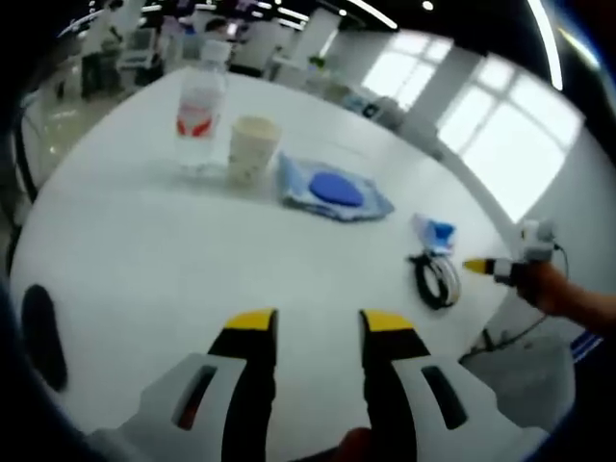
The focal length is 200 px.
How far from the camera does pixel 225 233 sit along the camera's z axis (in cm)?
20.5

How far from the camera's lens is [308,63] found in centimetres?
260.6

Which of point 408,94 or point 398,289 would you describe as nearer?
point 398,289

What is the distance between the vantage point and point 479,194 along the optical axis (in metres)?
1.827

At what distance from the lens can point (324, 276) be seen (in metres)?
0.228

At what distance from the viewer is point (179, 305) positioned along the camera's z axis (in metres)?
0.136

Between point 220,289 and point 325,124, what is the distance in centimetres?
60.9

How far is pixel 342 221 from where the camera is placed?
0.309 meters

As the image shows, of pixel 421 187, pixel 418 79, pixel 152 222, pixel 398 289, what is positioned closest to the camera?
pixel 152 222

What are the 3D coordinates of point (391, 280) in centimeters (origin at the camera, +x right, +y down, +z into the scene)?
(10.7, 7.7, 27.3)

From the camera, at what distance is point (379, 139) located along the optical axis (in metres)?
0.849

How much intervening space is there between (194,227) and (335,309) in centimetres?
17.2

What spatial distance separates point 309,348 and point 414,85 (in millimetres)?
3799

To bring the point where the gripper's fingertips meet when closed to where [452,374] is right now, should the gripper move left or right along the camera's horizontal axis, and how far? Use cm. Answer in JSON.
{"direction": "right", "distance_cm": 4.4}

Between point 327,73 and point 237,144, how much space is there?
10.885ft

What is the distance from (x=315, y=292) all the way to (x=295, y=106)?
2.109ft

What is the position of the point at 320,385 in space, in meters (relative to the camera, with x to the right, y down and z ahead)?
(0.004, 0.141, 0.142)

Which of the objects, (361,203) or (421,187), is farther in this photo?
(421,187)

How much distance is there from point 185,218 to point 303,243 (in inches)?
5.57

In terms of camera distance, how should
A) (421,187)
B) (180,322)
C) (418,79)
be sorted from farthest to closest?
(418,79) > (421,187) > (180,322)

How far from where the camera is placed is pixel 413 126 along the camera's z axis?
4.347 feet

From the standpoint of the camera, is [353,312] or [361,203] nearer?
[353,312]

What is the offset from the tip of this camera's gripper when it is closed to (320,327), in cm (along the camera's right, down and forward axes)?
(0.6, 4.8, 5.9)

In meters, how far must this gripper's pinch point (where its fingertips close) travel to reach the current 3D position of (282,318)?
0.067

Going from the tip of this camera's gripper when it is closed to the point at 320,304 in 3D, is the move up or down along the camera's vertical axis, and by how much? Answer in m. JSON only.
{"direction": "down", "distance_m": 0.030}

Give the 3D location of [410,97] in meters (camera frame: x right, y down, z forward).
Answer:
(1.570, -2.139, 2.656)

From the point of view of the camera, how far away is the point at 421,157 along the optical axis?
1153 millimetres
